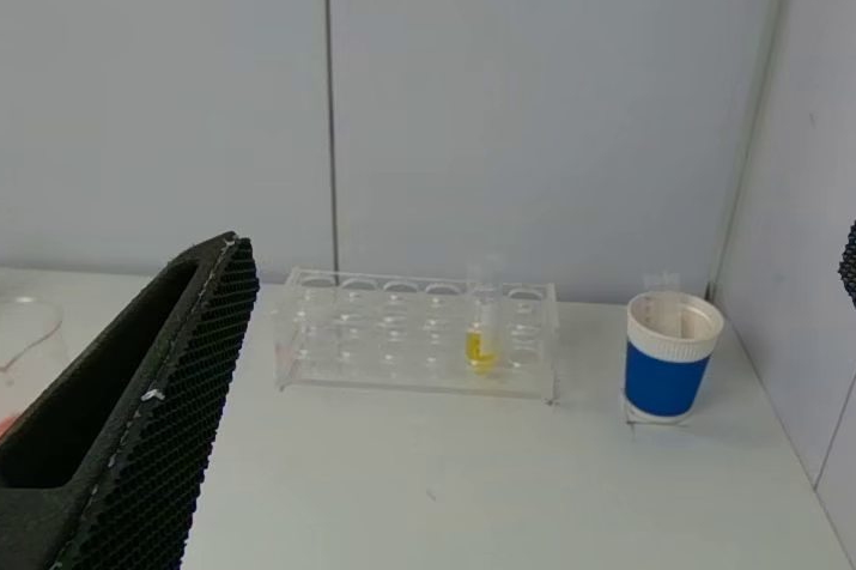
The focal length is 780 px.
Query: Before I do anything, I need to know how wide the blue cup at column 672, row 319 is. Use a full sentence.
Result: The blue cup at column 672, row 319 has a width of 6.4 cm.
